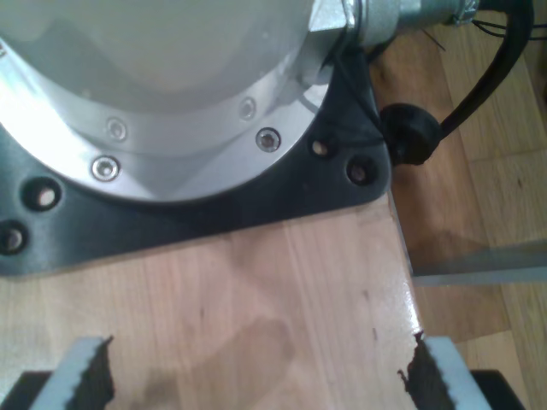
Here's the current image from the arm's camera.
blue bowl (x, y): not in view
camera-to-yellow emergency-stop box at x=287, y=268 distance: can't see any yellow emergency-stop box
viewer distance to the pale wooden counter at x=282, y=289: 18.8 centimeters
